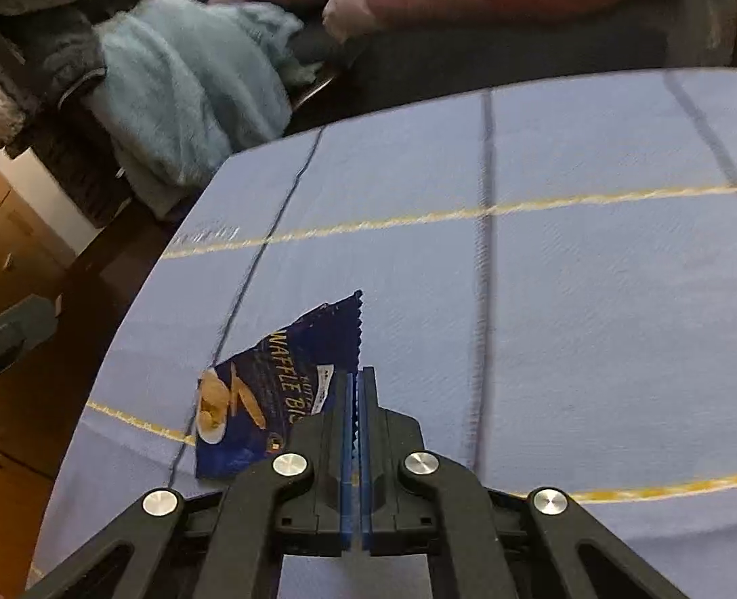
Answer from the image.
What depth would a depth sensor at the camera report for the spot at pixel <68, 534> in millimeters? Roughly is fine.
202
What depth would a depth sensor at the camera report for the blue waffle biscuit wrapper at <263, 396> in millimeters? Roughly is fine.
171
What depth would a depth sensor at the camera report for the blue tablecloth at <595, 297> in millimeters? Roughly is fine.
172
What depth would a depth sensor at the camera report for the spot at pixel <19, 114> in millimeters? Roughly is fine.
403
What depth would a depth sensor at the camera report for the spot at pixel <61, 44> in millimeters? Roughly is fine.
391
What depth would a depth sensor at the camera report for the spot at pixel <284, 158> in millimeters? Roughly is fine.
381
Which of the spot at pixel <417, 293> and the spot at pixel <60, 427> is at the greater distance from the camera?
spot at pixel <60, 427>
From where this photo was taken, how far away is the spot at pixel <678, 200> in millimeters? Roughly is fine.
178
